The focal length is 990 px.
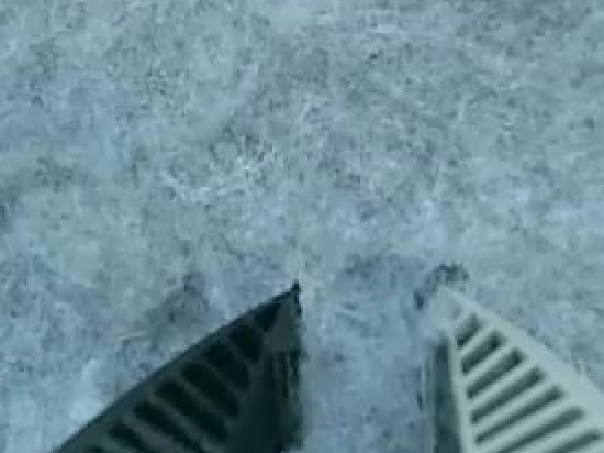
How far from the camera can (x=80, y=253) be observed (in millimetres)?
151

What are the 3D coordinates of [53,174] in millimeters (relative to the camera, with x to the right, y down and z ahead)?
(-38, -8, 153)

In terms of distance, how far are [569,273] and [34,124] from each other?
0.276 ft

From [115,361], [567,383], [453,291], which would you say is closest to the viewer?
[567,383]

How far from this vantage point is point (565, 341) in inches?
4.75

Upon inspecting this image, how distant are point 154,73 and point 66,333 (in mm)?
42

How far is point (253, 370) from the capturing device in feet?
0.366

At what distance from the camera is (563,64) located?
4.68 inches

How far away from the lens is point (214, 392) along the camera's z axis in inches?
4.32

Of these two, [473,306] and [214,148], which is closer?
[473,306]

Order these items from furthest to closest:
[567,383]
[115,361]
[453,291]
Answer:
1. [115,361]
2. [453,291]
3. [567,383]

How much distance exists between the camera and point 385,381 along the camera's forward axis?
0.131m

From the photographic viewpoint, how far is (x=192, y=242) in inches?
5.62

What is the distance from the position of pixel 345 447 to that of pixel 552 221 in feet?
0.135

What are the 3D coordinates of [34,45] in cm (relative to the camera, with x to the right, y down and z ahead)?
(-4.1, -2.8, 15.4)

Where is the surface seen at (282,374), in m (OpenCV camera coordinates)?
(-0.002, 0.017, 0.118)

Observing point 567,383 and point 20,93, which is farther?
point 20,93

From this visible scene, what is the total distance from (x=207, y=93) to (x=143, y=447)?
5.8 cm

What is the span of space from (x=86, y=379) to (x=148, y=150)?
0.118 feet

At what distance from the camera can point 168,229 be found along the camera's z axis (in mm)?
144

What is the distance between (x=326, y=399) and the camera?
0.444 ft

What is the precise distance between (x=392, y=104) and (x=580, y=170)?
0.085ft

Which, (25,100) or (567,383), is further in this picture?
(25,100)
